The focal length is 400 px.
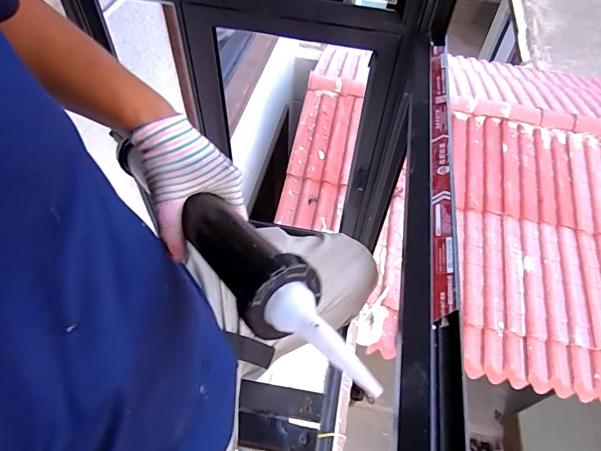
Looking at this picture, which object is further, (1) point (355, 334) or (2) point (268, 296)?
(1) point (355, 334)

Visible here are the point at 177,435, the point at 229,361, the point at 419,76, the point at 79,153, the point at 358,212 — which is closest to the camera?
the point at 79,153

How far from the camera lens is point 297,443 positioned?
0.540m

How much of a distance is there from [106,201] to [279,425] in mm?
417

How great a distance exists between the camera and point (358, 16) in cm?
115.1

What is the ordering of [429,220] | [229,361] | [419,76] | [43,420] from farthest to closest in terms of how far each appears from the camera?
[419,76] → [429,220] → [229,361] → [43,420]

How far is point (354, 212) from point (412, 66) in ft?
2.146

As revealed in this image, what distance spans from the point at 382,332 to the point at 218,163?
256.8cm

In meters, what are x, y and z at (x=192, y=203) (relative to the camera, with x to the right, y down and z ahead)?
(-0.103, -0.021, 0.389)

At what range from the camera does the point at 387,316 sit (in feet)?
9.188

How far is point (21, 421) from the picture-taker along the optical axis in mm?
200

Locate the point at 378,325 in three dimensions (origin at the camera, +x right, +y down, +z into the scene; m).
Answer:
(0.556, 0.707, 2.808)

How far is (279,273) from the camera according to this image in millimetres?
276

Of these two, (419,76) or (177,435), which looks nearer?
(177,435)

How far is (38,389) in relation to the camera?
211 mm

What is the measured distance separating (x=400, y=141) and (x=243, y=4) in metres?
0.663

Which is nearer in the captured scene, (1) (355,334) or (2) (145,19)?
(2) (145,19)

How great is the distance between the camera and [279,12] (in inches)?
46.98

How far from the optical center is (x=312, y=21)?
3.854 ft

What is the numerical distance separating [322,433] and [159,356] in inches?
86.66

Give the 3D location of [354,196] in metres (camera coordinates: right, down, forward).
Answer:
(0.227, -0.119, 1.631)

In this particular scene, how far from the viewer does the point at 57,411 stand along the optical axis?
0.221 meters

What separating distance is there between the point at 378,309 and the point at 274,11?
2144 mm
